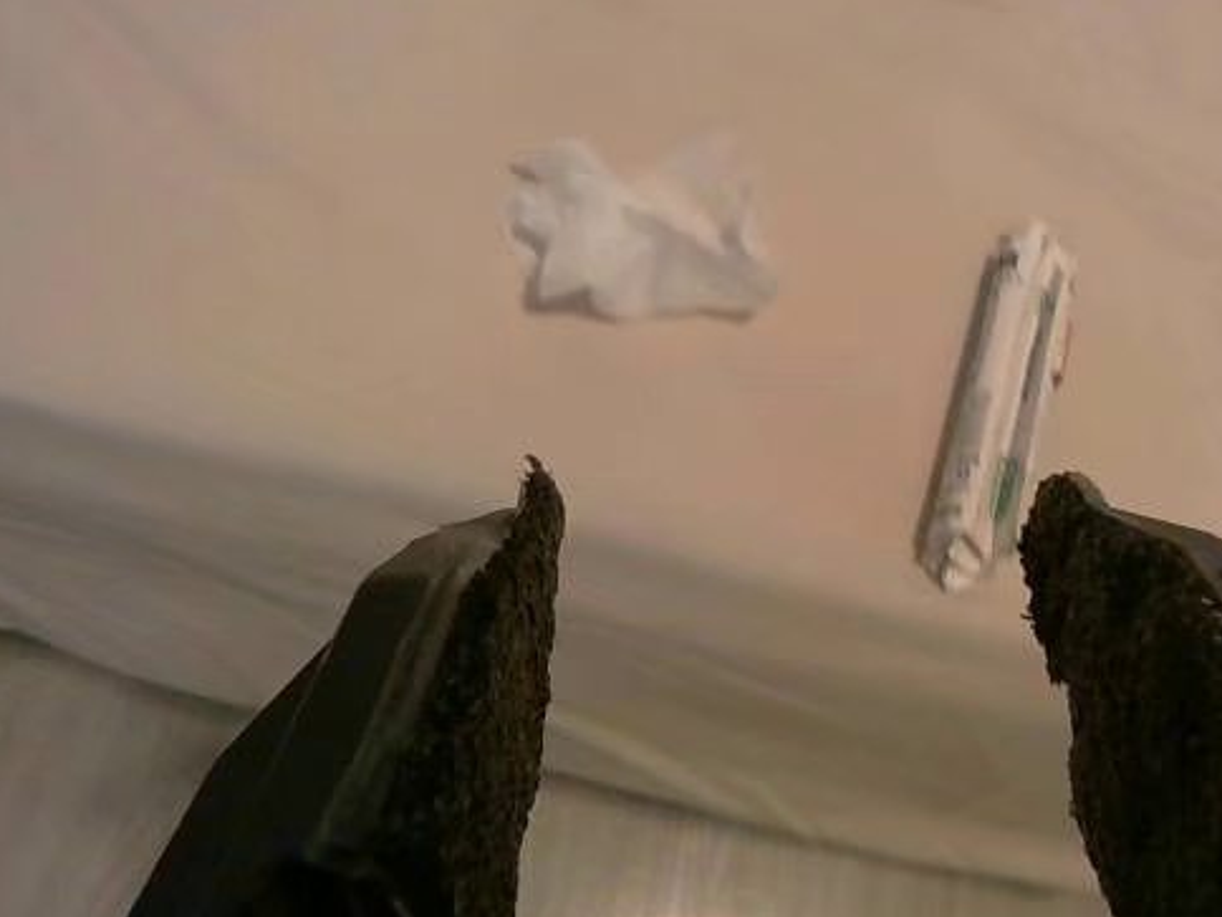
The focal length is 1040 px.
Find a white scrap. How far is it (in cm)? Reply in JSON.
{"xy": [1013, 362], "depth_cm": 33.9}
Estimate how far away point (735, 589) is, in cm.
31.3
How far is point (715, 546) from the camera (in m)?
0.311
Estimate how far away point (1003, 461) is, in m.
0.321
